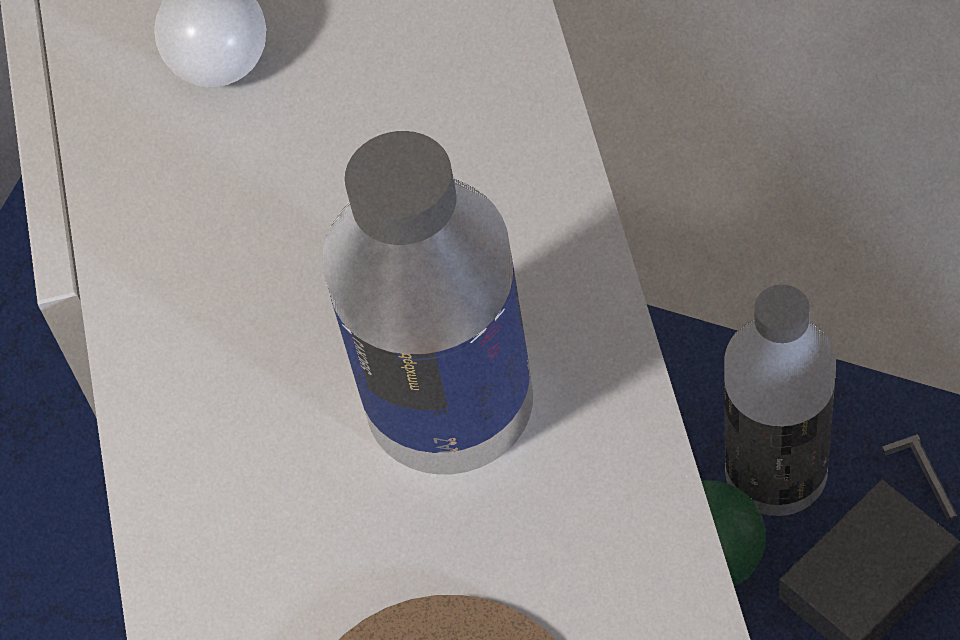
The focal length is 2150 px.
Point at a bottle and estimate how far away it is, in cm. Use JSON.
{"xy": [428, 308], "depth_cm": 61.2}
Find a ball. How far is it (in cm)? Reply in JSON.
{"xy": [210, 39], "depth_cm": 75.2}
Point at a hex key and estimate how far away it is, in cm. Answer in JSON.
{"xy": [926, 469], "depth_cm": 132.0}
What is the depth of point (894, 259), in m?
2.36
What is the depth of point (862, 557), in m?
1.27
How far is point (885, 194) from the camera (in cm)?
240.3
